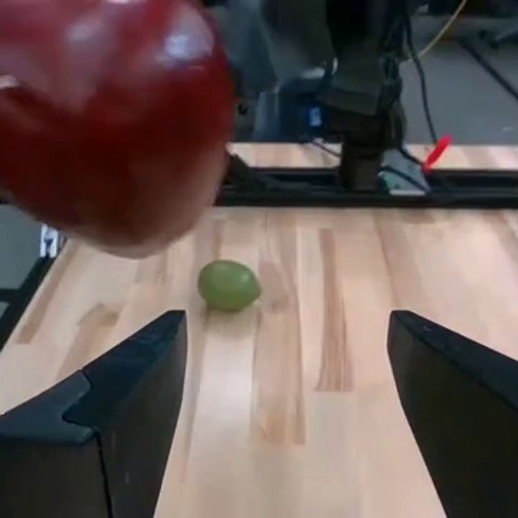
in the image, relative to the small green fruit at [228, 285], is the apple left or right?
left

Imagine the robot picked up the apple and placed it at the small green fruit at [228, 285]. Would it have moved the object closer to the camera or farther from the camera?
farther

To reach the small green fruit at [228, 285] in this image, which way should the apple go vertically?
down

